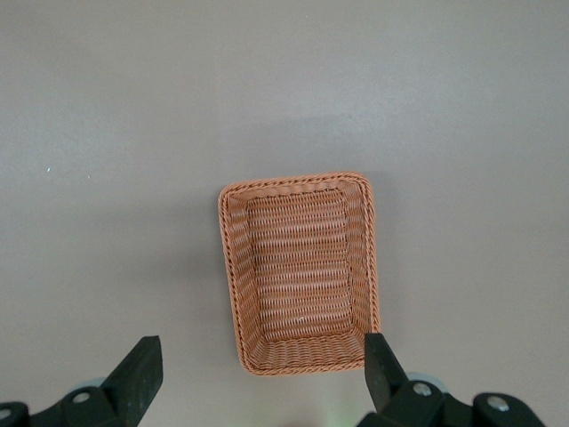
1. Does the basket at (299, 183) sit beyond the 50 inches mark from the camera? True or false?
False.
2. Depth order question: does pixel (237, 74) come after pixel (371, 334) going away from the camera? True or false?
True.
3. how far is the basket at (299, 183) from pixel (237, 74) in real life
8.2 inches.
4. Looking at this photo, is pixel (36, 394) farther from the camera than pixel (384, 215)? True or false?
True.
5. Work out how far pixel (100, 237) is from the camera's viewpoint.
24.7 inches.
